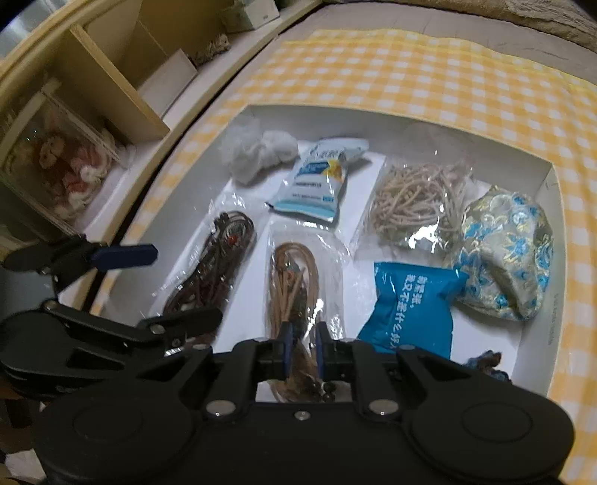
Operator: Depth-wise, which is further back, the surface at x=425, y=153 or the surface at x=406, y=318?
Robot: The surface at x=425, y=153.
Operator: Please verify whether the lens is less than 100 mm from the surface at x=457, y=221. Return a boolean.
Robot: False
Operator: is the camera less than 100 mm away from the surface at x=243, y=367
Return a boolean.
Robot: True
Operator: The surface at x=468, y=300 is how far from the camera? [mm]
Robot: ~157 mm.
